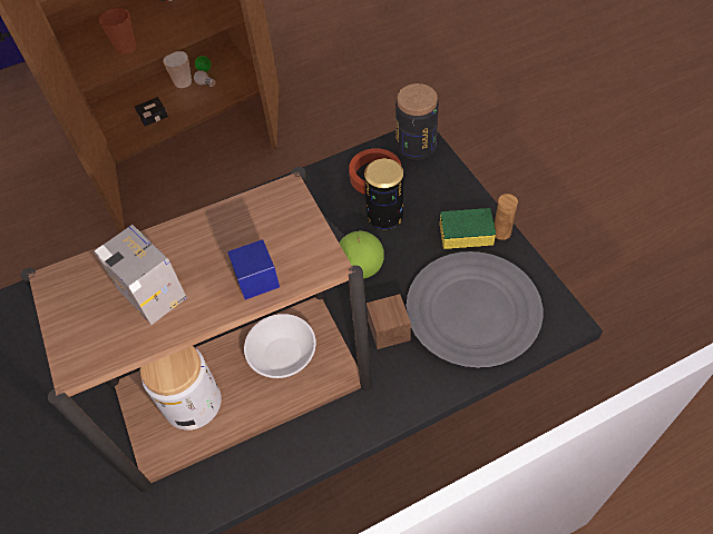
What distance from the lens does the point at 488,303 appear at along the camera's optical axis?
1.149 m

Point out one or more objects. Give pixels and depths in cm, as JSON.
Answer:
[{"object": "jar", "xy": [183, 388], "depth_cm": 94.0}, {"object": "bowl", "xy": [280, 346], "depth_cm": 111.0}, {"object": "cylinder", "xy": [505, 216], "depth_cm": 117.2}]

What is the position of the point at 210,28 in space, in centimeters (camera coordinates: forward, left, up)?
(212.6, 44.8, 73.1)

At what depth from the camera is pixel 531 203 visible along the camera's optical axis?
6.779 feet

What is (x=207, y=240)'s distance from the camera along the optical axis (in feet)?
2.815

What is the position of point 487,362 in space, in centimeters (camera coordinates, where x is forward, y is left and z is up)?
(107.5, -20.2, -14.7)

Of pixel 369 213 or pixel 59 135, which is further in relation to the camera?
pixel 59 135

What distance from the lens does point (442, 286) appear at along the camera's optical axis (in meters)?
1.171

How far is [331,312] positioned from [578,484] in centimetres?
47.6

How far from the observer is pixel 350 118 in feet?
7.581

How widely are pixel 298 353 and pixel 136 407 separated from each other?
260mm

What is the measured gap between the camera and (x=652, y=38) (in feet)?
8.070

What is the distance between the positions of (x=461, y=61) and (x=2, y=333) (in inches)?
70.93

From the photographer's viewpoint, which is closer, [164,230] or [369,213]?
[164,230]

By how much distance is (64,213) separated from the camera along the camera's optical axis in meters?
2.141

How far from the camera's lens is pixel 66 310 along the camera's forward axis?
0.810 meters

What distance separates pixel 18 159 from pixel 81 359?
1.772 m

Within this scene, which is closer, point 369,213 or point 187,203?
point 369,213
